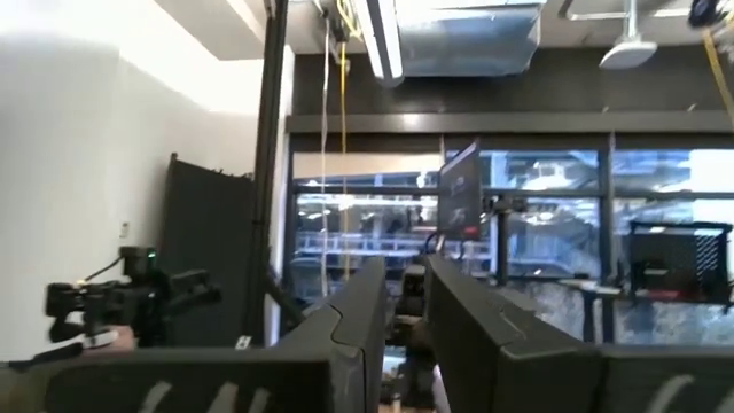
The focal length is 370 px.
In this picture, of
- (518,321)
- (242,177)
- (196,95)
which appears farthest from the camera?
(242,177)

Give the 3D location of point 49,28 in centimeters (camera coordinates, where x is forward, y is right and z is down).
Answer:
(231.9, -204.1, -113.6)

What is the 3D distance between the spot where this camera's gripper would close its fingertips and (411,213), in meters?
3.79

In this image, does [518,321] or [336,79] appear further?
[336,79]

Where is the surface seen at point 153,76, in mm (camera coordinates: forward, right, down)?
(2963, -1776, -1065)

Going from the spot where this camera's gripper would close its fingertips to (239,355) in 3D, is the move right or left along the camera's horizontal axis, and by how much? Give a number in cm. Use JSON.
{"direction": "left", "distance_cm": 2.3}

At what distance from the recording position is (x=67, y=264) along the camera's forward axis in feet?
8.04

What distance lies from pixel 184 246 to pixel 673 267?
3505mm

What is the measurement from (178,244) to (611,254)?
4100 millimetres

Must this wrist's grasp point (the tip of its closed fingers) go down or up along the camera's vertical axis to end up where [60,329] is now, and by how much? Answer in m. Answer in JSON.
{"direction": "down", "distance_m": 0.207}

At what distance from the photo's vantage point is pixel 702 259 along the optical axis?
206.0 centimetres

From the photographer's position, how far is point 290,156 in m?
4.23

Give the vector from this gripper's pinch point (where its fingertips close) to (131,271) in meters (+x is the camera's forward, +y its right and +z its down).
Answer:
(0.653, -0.512, 0.112)

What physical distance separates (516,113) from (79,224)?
3929mm

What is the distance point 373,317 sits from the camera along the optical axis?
7.0 cm

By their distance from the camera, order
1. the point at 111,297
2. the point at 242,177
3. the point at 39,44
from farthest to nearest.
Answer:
the point at 242,177
the point at 39,44
the point at 111,297

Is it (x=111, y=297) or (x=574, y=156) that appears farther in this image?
(x=574, y=156)

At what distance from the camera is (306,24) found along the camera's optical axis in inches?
151.62

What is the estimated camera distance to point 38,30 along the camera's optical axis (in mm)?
2269

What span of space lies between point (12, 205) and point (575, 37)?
4.76 meters

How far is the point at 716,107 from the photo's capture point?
11.804 ft

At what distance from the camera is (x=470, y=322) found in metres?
0.07

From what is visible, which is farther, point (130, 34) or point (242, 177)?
point (242, 177)

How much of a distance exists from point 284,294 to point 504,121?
11.925ft

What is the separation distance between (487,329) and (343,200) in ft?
13.09

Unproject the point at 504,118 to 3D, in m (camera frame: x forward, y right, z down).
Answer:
(3.887, 1.369, -0.942)

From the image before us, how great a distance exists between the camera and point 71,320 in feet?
2.28
